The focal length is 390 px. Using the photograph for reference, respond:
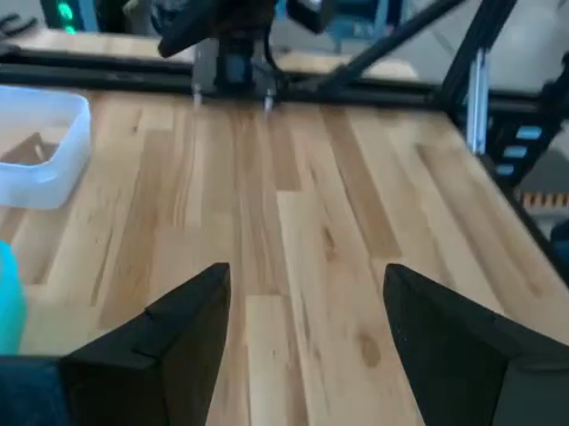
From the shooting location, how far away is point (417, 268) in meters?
0.417

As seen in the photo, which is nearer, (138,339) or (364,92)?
(138,339)

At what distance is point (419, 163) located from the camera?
1.805ft

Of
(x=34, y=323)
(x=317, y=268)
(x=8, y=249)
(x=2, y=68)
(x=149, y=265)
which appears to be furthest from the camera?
(x=2, y=68)

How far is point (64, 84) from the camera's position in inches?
21.72

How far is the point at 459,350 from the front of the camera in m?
0.073

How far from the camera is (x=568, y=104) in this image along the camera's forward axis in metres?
0.697

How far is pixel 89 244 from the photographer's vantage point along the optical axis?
372 mm

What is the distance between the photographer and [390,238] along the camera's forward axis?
1.448ft

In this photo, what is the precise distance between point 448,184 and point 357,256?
20.3 centimetres

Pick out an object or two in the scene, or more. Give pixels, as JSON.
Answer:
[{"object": "clear bin", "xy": [63, 166]}]

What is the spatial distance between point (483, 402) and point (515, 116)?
74.4 cm

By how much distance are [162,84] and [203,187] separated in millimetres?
218

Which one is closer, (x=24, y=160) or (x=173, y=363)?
(x=173, y=363)

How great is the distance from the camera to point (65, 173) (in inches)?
15.36

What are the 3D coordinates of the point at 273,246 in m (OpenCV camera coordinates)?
(-0.012, 0.036, 0.407)

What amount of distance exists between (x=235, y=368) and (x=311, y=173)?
26.9 cm

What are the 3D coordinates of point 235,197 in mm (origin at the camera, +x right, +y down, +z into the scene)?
(-58, -19, 450)
